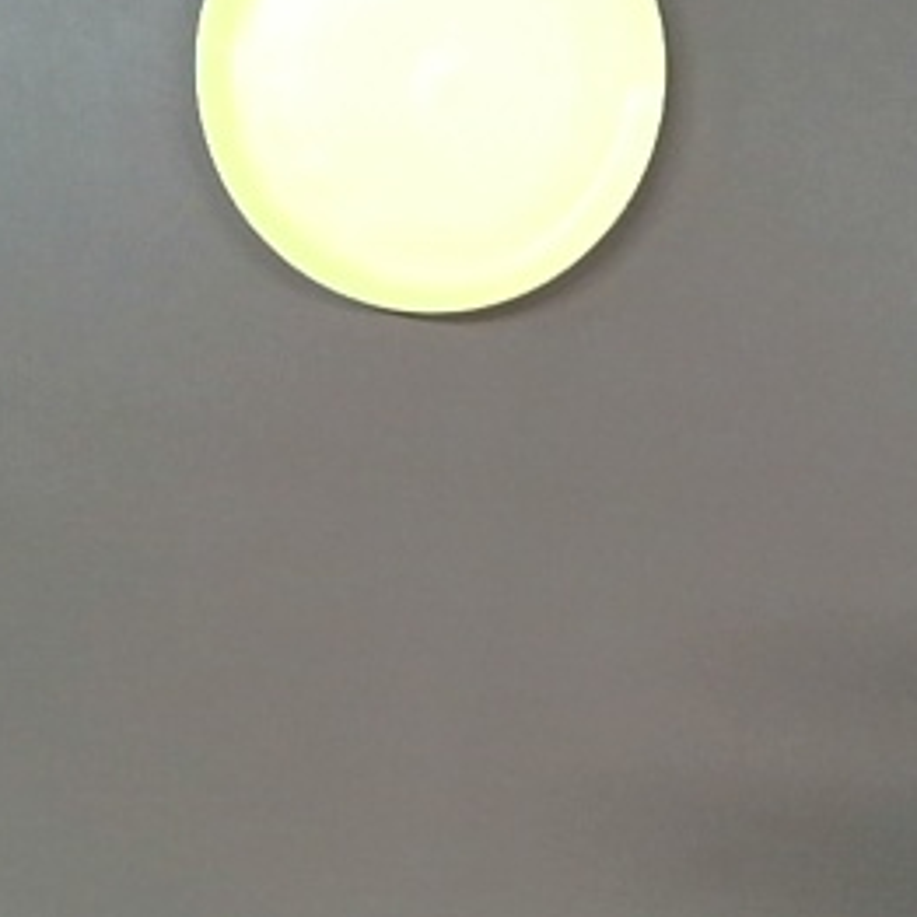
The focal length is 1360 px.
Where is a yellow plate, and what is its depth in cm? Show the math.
Location: (432, 64)
Edge pixels: (197, 68), (663, 68)
Span in pixels = 663 − 197 = 466 px
Actual span ≈ 18.4 cm
Depth = focal length × actual span ÷ span in pixels = 1360 × 18.4 ÷ 466 = 53.7 cm
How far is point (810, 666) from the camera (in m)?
0.59
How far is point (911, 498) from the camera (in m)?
0.58
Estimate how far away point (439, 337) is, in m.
0.57
